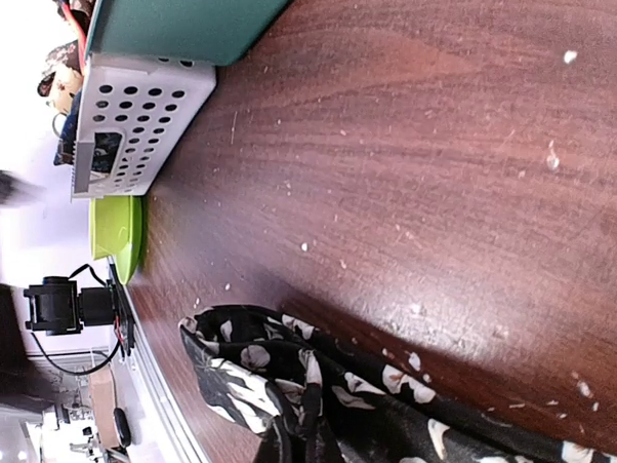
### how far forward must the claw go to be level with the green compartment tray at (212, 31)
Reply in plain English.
About 10.7 centimetres along the axis.

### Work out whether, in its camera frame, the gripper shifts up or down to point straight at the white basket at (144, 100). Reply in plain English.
It's up.

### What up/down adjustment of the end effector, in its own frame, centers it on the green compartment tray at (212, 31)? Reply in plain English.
You need 12.3 centimetres up.

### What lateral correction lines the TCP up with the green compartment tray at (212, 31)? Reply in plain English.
My estimate is 4.1 centimetres left.

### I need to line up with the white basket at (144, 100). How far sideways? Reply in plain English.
My estimate is 9.6 centimetres left.

